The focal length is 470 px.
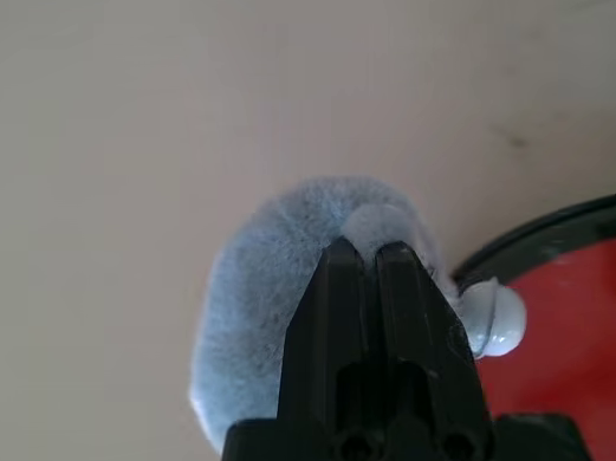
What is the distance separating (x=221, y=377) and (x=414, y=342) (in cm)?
5.0

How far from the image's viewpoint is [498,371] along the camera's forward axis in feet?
0.548

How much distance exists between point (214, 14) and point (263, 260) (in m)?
0.332

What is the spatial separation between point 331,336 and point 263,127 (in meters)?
0.227

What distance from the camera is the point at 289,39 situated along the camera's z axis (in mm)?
334

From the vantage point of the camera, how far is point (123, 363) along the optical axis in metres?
0.234

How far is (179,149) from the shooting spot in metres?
0.307

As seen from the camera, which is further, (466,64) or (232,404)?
(466,64)

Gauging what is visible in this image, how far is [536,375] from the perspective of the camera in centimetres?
16.3

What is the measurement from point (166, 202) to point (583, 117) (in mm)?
231

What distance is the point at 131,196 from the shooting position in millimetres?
298

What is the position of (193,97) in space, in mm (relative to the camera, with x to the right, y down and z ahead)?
(-80, -94, 334)

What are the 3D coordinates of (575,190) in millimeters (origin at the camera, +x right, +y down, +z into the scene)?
(118, -18, 200)

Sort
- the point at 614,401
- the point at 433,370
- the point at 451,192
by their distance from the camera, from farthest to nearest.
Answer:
1. the point at 451,192
2. the point at 614,401
3. the point at 433,370

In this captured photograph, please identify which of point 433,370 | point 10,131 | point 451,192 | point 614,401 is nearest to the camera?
point 433,370

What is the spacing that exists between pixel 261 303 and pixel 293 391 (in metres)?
0.038

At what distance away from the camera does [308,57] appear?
31.5 cm

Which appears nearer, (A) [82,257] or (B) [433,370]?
(B) [433,370]

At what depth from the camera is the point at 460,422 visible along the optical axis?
65 mm

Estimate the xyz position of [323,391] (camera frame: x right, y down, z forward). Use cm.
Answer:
(0.2, 2.5, 7.2)

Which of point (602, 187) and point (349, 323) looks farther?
point (602, 187)

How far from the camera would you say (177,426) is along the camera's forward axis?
207 millimetres

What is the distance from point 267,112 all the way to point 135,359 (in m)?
0.164
